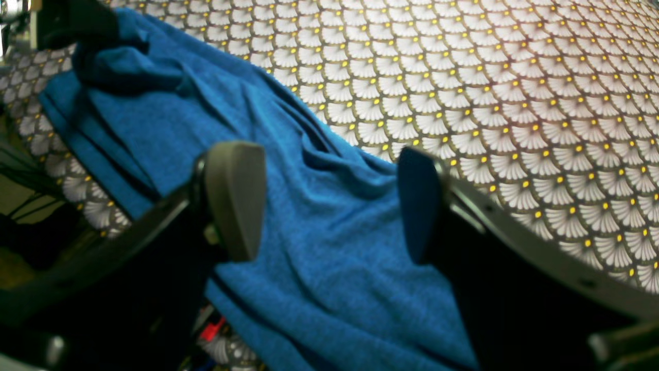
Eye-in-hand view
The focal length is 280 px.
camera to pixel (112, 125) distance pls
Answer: It's about 26 cm away.
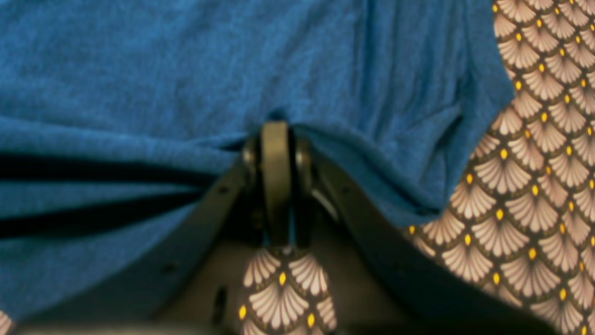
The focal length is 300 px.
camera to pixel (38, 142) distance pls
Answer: It's about 13 cm away.
